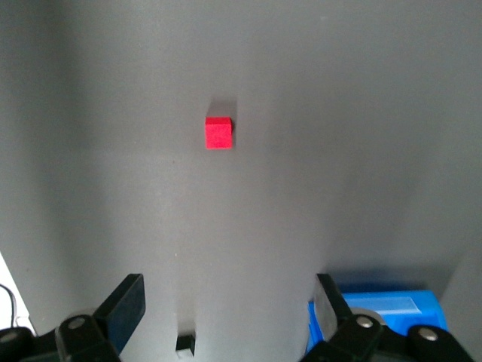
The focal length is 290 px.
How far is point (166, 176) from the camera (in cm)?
46.9
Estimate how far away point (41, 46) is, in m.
0.36
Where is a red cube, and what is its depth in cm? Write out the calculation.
Location: (218, 127)
Endpoints: (218, 117), (218, 148)
Apparent size = 148 − 117 = 31 px
Real size ≈ 4.6 cm
Depth = focal length × real size / apparent size = 290 × 4.6 / 31 = 43.0 cm
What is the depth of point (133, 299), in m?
0.14
